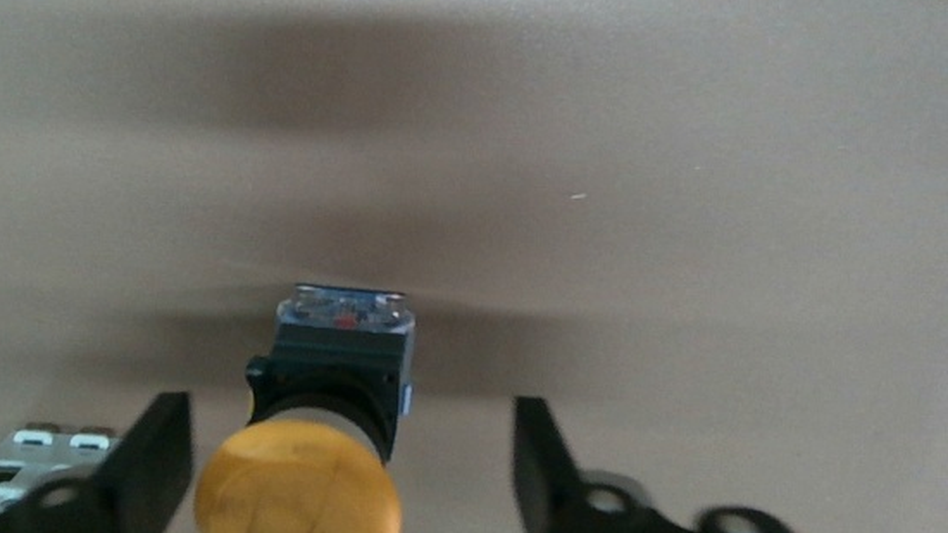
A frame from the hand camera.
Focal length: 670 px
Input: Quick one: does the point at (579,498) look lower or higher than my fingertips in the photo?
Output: Lower.
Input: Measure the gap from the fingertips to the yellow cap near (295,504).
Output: About 46 mm.
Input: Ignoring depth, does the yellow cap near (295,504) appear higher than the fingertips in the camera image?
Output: No.
